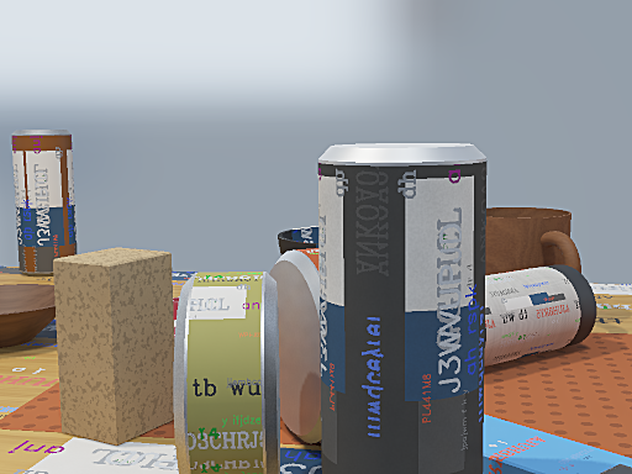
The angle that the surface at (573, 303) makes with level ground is 72°.
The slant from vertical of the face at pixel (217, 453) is 16°.
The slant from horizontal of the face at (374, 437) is 90°.
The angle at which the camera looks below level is 8°.
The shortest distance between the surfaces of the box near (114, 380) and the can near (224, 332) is 0.04 m.
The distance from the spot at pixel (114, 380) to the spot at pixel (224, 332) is 0.10 m.
